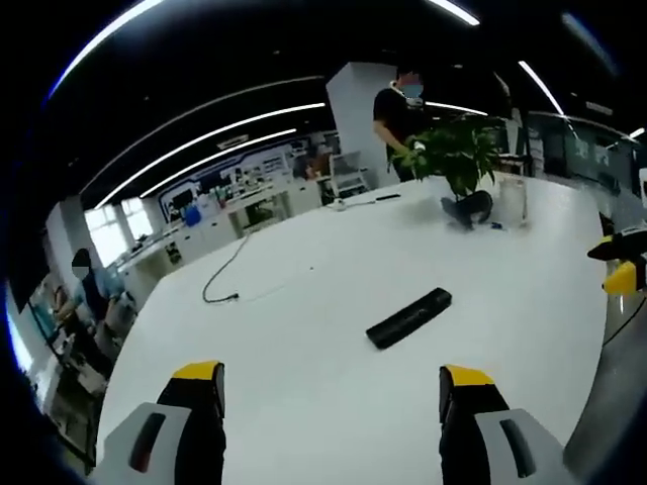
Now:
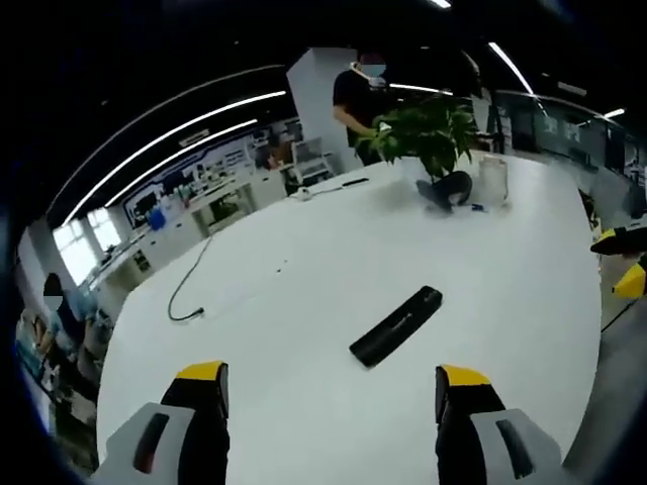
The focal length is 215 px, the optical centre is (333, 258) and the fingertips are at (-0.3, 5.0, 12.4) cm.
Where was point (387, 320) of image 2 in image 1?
[402, 312]
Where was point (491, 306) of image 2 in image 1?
[497, 311]
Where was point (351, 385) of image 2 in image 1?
[364, 364]
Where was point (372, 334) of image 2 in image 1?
[387, 322]
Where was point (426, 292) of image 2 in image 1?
[438, 293]
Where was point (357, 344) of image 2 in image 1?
[373, 329]
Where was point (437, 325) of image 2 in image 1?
[445, 322]
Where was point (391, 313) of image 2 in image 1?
[406, 307]
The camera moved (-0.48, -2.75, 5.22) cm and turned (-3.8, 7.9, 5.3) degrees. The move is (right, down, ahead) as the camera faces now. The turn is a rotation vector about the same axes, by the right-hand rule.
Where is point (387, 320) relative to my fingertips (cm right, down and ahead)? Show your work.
Same point in image 1: (402, 312)
Lens distortion: small
With the camera's turn undone = (402, 312) rotated by (3.8, -7.9, -5.3) degrees = (374, 291)
Shift in y = 291 - 320 = -29 px
Pixels from centre = 291 - 258 = 33 px
Depth = (focal length × move down - pixels from centre × move ahead) / shift = (215 × (-2.75) - 33 × 5.22) / (-29) = (-591.25 - 172.26) / (-29) = -763.51 / (-29) = 26.3 cm
Right of the camera ≈ 7.0 cm
Down from the camera ≈ 8.1 cm
From the fingertips = (right, down, depth) - fingertips = (7.0, 8.1, 26.3) - (-0.3, 5.0, 12.4) = (7.3, 3.1, 13.9) cm
Between the fingers? no
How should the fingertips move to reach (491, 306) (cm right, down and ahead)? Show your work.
Same point in image 1: (497, 311)
Lens distortion: too large to triangulate
Depth by eye ≈ 24.1 cm
Right of the camera ≈ 22.7 cm
Down from the camera ≈ 7.0 cm
From the fingertips = (right, down, depth) - fingertips = (22.7, 7.0, 24.1) - (-0.3, 5.0, 12.4) = (23.0, 2.0, 11.7) cm
Between the fingers? no
